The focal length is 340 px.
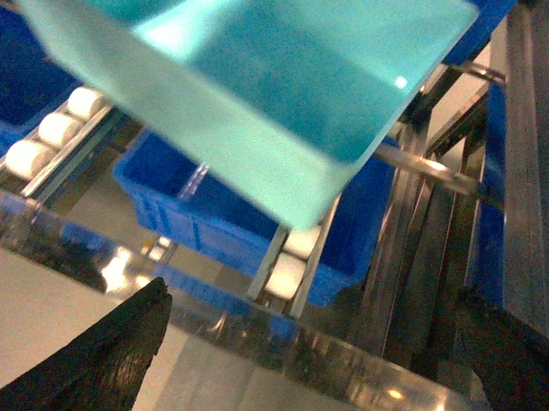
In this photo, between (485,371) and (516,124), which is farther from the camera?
(516,124)

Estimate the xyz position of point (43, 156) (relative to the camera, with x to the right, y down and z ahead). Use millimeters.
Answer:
(-191, -45, 274)

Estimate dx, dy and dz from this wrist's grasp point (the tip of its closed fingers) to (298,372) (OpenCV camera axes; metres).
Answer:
(0.002, 0.082, 0.122)

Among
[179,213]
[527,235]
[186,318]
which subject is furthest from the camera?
[179,213]

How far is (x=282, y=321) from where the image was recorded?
235mm

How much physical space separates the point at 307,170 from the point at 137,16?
248mm

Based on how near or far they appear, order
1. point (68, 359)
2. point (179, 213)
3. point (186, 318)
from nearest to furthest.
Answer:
point (68, 359)
point (186, 318)
point (179, 213)

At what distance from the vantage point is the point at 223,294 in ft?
0.787

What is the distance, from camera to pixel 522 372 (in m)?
0.076

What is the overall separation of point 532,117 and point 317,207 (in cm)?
37.6

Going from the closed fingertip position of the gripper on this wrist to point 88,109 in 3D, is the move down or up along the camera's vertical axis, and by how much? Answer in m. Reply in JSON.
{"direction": "up", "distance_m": 0.114}

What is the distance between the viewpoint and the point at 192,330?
0.750 ft

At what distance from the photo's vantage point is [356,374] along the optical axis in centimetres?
22.6

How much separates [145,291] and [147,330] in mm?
10

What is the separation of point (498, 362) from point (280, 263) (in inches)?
7.33

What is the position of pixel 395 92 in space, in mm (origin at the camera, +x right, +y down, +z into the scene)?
(125, -133, 378)

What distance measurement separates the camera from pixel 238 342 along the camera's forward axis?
0.227 meters

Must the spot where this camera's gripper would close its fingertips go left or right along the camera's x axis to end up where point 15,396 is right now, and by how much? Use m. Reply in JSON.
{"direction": "left", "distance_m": 0.055}

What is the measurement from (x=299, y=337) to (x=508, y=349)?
0.546 ft

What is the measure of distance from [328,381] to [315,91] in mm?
281

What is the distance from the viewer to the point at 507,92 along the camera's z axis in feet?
1.579

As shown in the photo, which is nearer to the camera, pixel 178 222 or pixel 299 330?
pixel 299 330

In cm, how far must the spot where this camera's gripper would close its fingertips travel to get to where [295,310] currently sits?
15.0

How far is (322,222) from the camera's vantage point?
0.945ft

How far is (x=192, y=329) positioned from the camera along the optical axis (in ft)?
0.750

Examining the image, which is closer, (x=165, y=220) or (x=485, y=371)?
(x=485, y=371)

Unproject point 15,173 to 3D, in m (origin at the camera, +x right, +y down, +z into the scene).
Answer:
(-0.203, -0.030, 0.261)
